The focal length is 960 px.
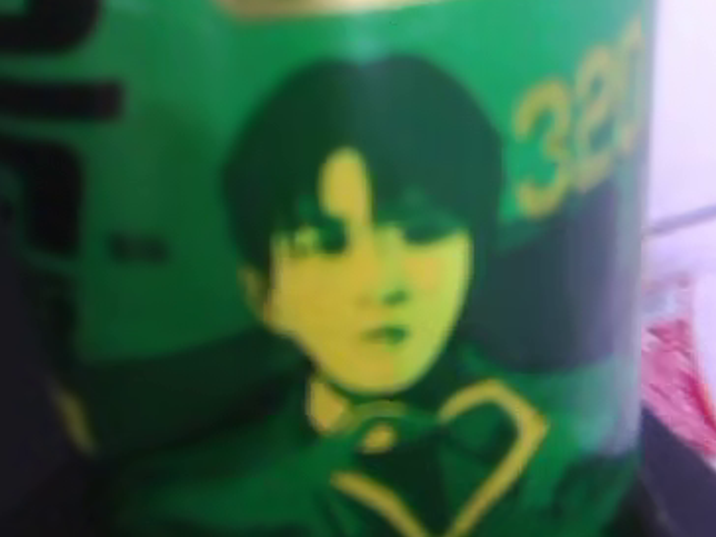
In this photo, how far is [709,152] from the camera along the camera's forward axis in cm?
38.6

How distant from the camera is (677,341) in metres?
0.314

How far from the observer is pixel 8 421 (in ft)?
0.828

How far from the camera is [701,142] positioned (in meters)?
0.386

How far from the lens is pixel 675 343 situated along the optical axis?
315mm

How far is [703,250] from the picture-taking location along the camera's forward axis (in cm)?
39.8
